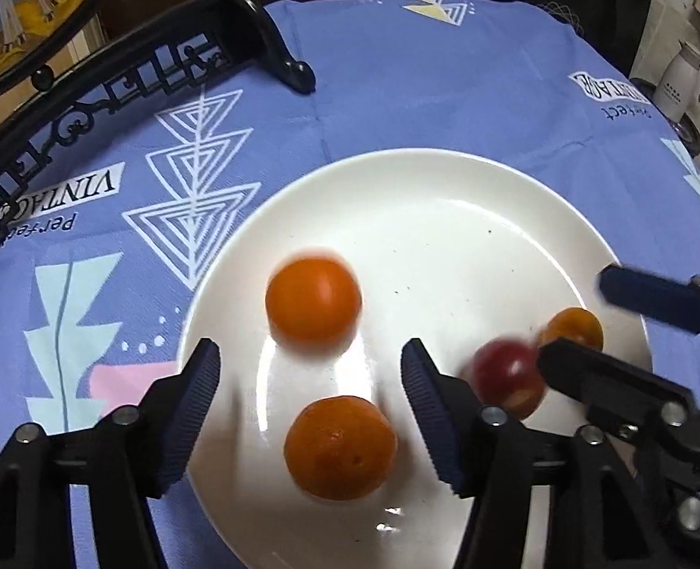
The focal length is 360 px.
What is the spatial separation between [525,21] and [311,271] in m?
0.474

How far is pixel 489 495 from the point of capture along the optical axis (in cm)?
5.6

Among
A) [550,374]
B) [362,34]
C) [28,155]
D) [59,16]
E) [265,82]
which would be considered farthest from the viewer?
[362,34]

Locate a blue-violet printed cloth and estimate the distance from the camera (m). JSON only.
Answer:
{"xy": [373, 66], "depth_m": 0.289}

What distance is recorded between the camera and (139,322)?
0.190 m

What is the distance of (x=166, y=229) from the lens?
21.6cm

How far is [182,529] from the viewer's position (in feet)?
0.472

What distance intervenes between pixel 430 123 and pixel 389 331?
172mm

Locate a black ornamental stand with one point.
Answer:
[93, 119]

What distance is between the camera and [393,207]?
20.6cm

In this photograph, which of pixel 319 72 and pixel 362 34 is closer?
pixel 319 72

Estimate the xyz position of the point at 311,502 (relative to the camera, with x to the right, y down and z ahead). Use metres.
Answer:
(-0.016, 0.105, 0.148)

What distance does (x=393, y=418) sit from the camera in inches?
6.63

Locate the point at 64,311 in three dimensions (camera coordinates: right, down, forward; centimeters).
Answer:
(-19.4, 2.4, 18.9)

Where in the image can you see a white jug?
(684, 78)

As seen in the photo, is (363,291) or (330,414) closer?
(330,414)

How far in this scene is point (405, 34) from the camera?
0.316 m

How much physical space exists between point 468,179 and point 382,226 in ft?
0.204

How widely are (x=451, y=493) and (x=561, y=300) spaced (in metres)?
0.126

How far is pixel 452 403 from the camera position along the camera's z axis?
8.5 centimetres
